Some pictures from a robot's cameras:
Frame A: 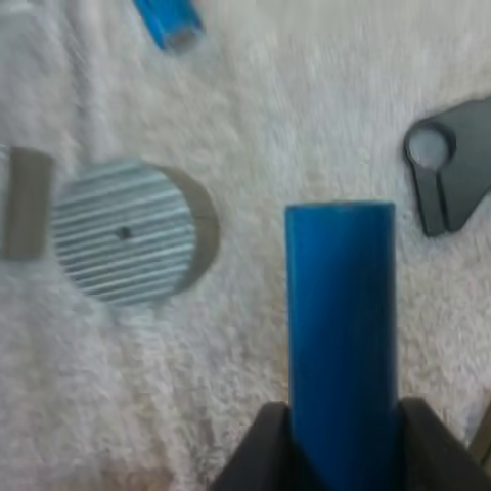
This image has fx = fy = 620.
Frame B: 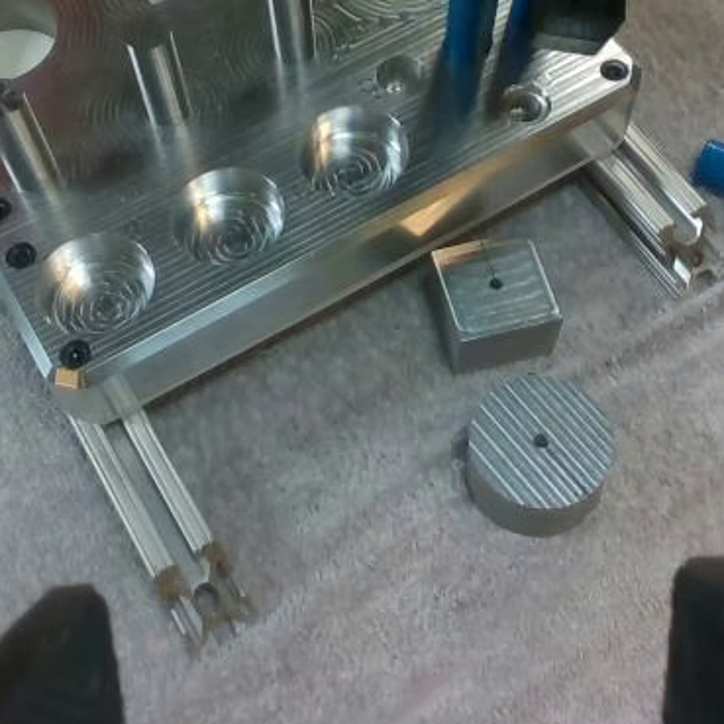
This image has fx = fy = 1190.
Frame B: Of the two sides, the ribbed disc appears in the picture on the right.
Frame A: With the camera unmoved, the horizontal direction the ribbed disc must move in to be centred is right.
